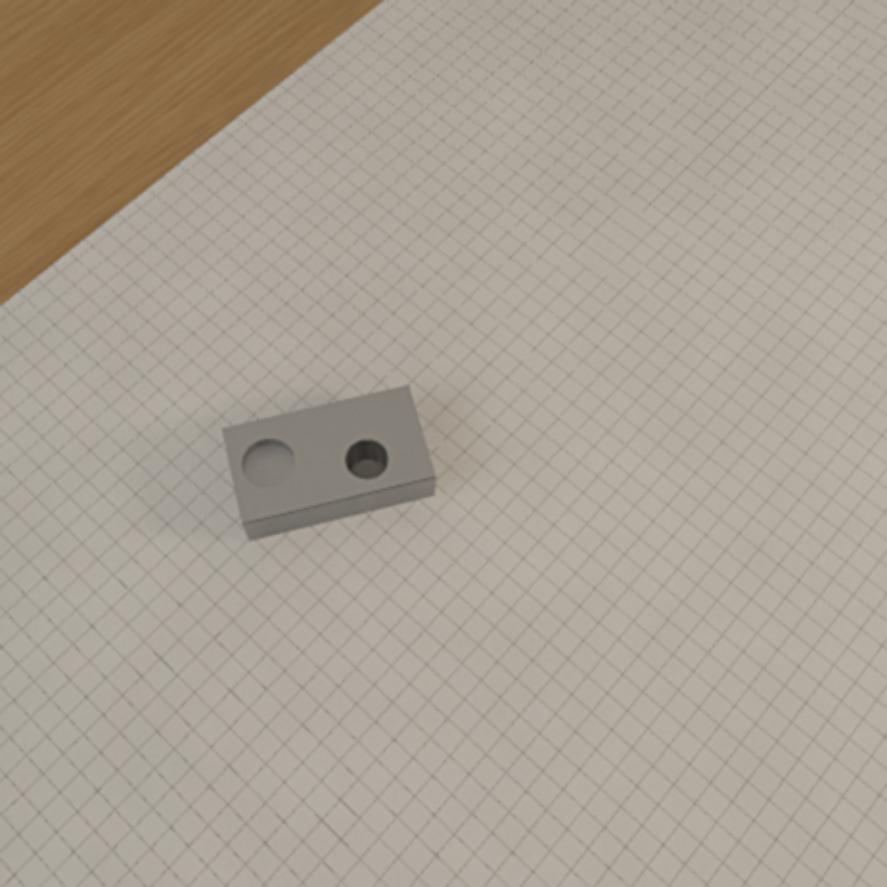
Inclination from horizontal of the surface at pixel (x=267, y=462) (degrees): 0
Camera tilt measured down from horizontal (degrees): 66
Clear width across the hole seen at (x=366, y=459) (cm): 1.9
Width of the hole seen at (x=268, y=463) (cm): 2.3
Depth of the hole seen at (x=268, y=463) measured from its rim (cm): 0.6
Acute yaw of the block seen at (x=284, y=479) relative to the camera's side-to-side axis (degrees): 16
